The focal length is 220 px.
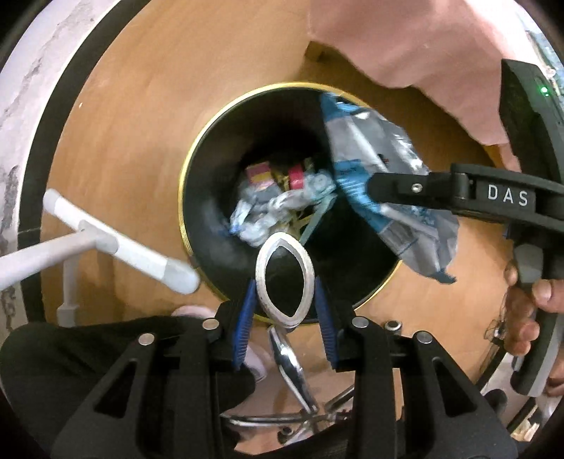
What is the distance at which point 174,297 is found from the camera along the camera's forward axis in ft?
1.476

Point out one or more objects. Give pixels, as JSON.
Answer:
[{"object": "squashed ring", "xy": [284, 281]}]

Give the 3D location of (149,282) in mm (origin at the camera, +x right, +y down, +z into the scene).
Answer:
(-318, 128, 437)

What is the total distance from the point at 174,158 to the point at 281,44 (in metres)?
0.389

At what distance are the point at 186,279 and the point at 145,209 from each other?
0.592 feet

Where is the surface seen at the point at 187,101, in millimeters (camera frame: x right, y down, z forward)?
(-216, -287, 394)

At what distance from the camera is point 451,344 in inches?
19.91

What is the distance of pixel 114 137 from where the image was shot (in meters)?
0.371

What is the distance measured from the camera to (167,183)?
1.359 feet

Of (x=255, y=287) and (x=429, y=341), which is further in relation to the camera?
(x=255, y=287)

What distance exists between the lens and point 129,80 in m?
0.350

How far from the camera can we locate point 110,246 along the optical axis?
397mm

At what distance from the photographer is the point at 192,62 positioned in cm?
37.7

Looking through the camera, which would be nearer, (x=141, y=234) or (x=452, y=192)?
(x=452, y=192)

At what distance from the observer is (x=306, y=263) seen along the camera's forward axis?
140 mm

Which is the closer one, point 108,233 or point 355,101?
point 355,101

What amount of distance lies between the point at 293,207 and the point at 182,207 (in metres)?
0.210

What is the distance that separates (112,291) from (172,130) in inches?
17.28
